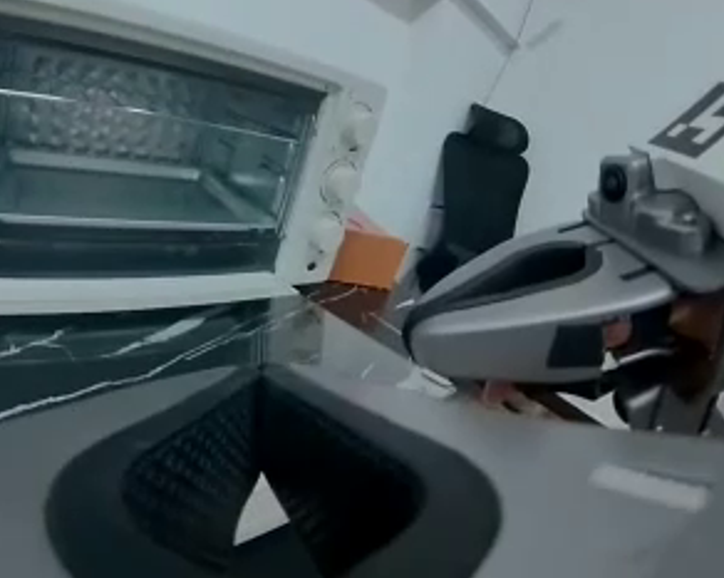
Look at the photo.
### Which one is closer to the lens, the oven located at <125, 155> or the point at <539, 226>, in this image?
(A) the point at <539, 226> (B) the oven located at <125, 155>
B

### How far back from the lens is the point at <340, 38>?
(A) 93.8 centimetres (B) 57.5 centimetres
A

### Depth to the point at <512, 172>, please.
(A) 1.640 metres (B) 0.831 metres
A

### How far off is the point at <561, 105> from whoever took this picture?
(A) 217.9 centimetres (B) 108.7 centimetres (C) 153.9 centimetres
C

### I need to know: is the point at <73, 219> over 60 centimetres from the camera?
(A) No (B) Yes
A

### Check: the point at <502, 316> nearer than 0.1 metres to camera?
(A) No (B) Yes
A

